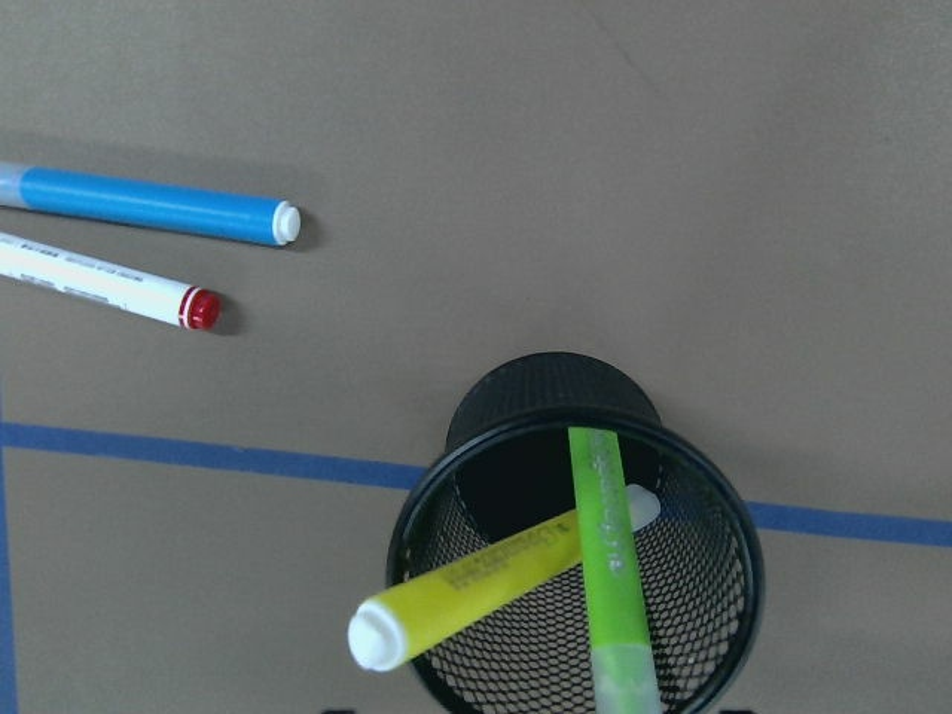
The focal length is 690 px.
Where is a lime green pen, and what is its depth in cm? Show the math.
Location: (622, 662)
Opposite edges: (583, 574), (636, 567)
Size in pixels = sqrt((636 - 583)**2 + (574 - 567)**2) = 53 px
Actual size ~ 1.4 cm
Distance from the camera = focal length * actual size / size in pixels = 690 * 1.4 / 53 = 18.2 cm
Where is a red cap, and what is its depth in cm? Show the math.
Location: (200, 311)
Opposite edges: (200, 289), (200, 329)
Size in pixels = 329 - 289 = 40 px
Actual size ~ 1.4 cm
Distance from the camera = focal length * actual size / size in pixels = 690 * 1.4 / 40 = 24.1 cm
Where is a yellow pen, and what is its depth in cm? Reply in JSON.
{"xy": [408, 618], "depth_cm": 15.0}
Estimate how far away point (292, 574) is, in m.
0.273
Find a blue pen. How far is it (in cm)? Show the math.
Location: (253, 219)
Opposite edges: (145, 226), (151, 183)
Size in pixels = sqrt((151 - 145)**2 + (226 - 183)**2) = 43 px
Actual size ~ 1.5 cm
Distance from the camera = focal length * actual size / size in pixels = 690 * 1.5 / 43 = 24.1 cm
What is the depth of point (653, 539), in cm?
23.8
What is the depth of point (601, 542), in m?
0.190
